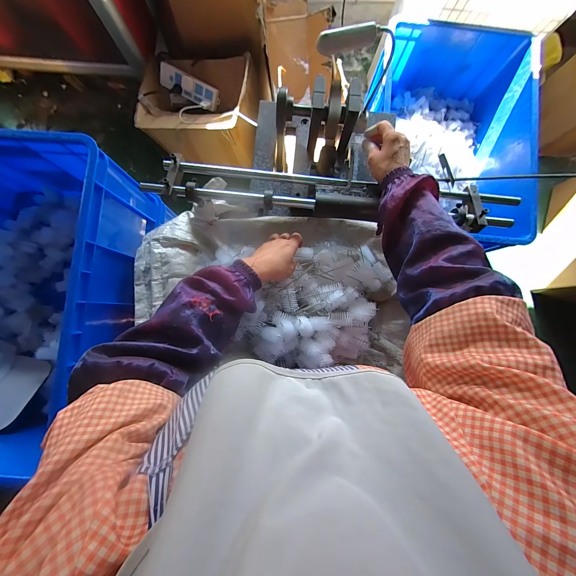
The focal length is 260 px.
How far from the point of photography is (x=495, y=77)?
2.669 ft

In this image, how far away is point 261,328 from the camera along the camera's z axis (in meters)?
0.445

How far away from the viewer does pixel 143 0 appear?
3.368ft

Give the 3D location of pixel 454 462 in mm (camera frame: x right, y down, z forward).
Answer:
(102, 107, 159)

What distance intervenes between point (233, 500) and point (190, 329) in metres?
0.224

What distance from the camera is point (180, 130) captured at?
3.358 ft

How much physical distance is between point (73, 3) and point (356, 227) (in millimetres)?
1316

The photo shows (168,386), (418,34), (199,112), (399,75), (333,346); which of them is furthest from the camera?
(199,112)

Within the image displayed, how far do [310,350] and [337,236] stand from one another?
265 millimetres

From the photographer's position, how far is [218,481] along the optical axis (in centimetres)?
13.4

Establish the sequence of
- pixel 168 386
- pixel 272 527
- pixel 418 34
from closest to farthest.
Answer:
pixel 272 527 → pixel 168 386 → pixel 418 34

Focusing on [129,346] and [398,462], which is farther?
[129,346]

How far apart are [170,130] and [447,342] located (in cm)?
119.3

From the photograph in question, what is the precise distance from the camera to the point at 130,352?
298 mm

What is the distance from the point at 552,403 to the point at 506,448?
0.214ft

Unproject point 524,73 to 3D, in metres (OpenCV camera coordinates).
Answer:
(0.642, -0.580, 0.708)

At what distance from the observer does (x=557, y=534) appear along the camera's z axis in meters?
0.141

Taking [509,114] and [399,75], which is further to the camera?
[399,75]

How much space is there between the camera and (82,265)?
0.468 metres

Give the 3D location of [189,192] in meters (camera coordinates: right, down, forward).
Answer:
(-0.171, -0.165, 0.453)

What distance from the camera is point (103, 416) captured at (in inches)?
9.01

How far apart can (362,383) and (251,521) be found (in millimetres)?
144

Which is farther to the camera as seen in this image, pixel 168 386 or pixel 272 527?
pixel 168 386
